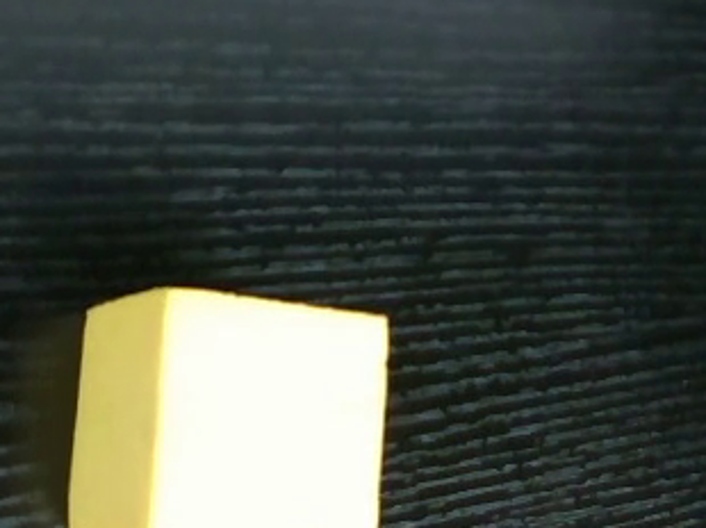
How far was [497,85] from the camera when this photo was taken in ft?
0.876

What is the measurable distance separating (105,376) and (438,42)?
96mm

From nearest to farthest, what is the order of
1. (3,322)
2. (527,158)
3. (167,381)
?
(167,381) → (3,322) → (527,158)

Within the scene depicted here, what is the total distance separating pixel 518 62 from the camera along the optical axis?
0.270 meters

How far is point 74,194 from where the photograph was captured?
0.731 feet

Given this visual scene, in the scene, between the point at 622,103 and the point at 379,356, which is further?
the point at 622,103

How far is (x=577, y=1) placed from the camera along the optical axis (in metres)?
0.279

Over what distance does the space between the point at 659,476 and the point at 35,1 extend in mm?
147

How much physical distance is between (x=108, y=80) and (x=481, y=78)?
0.074 m

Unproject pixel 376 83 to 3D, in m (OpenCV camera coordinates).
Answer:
(0.004, -0.033, 0.254)

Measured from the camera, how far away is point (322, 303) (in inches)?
9.48

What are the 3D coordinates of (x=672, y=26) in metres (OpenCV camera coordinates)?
(0.066, -0.049, 0.290)

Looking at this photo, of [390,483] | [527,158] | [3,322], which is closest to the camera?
[3,322]

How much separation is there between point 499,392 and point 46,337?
0.284ft

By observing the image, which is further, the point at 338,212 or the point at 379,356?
the point at 338,212

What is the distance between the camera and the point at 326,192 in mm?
245

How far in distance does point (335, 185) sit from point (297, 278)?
1.9cm

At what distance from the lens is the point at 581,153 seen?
0.898 feet

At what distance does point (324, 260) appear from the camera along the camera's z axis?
0.795 feet

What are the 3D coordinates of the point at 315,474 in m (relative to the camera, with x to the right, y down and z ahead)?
(-0.005, 0.030, 0.196)

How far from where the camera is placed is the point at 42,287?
0.218 meters

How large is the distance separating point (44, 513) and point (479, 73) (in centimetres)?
11.7

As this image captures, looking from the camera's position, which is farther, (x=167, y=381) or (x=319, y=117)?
(x=319, y=117)
